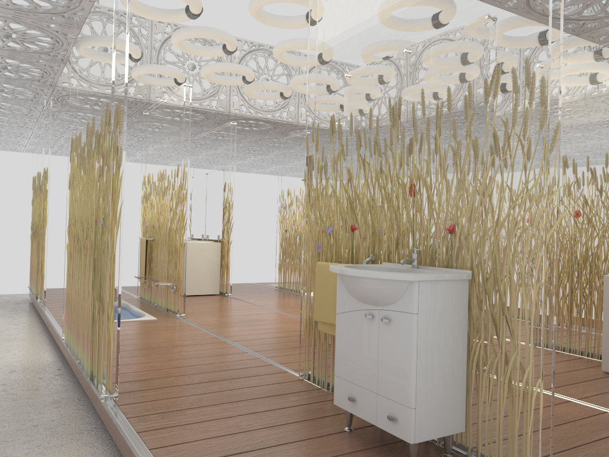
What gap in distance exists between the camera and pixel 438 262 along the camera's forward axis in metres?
2.48

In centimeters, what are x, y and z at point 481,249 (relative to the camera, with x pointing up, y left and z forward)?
(-9, -76, 227)

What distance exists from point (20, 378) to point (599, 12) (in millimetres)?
5284

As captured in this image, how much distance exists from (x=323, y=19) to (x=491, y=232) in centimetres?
193

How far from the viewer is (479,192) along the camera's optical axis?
229 cm

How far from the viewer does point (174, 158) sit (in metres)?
6.06

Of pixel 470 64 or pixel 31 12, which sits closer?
pixel 470 64

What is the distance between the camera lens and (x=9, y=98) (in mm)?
7571

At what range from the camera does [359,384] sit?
8.11 feet

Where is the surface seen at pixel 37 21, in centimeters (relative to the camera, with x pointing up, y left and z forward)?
(184, 238, 469)

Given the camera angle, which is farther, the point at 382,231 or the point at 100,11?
the point at 100,11

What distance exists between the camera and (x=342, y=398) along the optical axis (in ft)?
8.47

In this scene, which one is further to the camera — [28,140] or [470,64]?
[28,140]

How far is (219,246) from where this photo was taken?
26.3 feet

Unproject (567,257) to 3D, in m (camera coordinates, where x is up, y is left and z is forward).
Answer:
(-0.26, -2.29, 4.58)

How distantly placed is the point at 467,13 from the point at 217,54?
4.21m

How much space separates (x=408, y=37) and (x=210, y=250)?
573 centimetres

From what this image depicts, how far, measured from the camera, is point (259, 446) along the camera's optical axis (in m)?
2.41

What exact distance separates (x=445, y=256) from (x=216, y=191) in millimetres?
6162

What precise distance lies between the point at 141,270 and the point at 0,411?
12.1 ft

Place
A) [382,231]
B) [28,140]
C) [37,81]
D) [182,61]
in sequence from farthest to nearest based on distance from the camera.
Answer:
[28,140]
[182,61]
[37,81]
[382,231]

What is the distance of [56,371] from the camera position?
164 inches

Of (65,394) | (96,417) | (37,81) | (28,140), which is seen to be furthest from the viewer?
(28,140)
